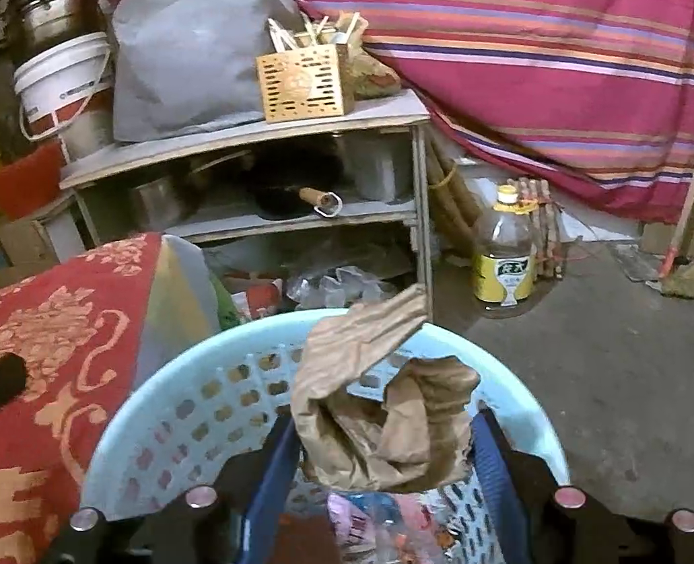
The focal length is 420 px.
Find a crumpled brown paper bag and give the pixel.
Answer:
(374,406)

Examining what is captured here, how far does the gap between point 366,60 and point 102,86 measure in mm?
692

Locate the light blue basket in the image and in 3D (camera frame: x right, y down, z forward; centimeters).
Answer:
(112,460), at (-13.7, 9.8, 19.3)

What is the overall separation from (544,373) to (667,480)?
0.379 m

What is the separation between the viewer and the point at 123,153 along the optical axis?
2.643 feet

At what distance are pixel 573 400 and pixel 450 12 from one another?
3.085ft

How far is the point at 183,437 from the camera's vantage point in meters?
0.253

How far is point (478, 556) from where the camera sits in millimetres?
227

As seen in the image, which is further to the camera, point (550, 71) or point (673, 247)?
point (673, 247)

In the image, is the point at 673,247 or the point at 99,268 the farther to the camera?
the point at 673,247

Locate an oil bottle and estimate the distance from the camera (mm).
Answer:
(507,258), 939 mm

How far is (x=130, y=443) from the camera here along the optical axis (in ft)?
0.693

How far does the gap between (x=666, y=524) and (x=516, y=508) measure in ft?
0.111

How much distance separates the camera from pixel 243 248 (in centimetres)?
104.0

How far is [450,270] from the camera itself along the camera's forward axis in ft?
3.965

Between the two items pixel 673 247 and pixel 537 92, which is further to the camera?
pixel 673 247

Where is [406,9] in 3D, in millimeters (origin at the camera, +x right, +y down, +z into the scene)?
(126, -651, 827)

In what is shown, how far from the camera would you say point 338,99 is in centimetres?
66.3

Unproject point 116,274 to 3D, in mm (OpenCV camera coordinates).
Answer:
(-266, -12, 425)

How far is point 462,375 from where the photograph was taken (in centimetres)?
12.0
